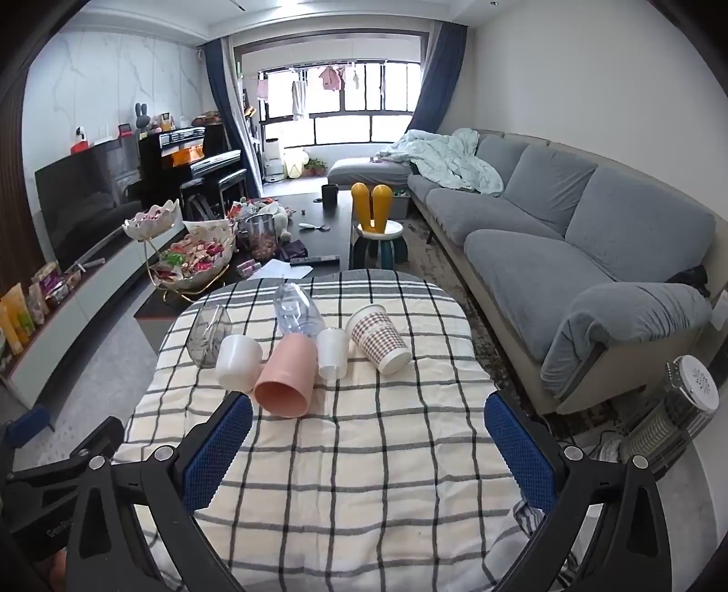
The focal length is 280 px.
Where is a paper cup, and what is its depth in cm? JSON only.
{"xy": [370, 327], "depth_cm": 40.2}
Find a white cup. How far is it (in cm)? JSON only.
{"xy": [332, 342], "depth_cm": 40.3}
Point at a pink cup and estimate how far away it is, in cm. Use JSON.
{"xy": [279, 395], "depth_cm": 35.3}
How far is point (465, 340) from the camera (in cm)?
46.2
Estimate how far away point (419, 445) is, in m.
0.316
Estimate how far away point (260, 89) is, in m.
2.914
